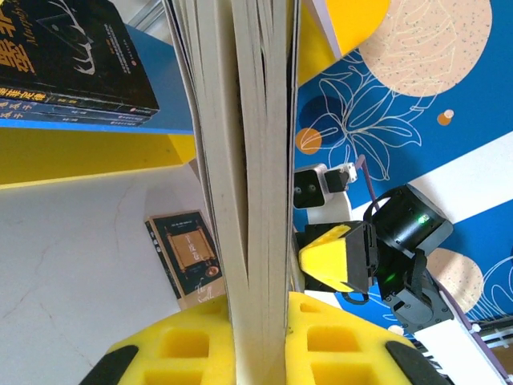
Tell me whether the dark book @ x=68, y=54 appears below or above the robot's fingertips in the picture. The dark book @ x=68, y=54 appears above the robot's fingertips in the picture.
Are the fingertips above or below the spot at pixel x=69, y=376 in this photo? The fingertips appear above the spot at pixel x=69, y=376 in the photo.
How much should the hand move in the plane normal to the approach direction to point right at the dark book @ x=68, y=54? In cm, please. You'd move 17.7 centimetres left and 6.2 centimetres up.
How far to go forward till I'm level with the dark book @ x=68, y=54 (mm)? About 244 millimetres.
